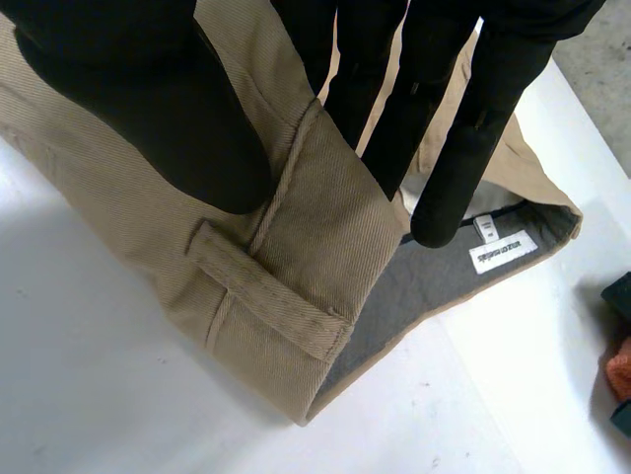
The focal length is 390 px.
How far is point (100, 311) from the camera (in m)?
0.133
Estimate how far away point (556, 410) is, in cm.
24.4
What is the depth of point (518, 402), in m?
0.228
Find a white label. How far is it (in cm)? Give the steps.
Pixel: (496, 254)
Edge pixels: (498, 240), (507, 261)
Span in pixels = √((507 - 498)² + (261 - 240)²) = 23 px
Physical span ≈ 1.7 cm
Depth = focal length · physical span / span in pixels = 390 · 1.7 / 23 = 28.8 cm
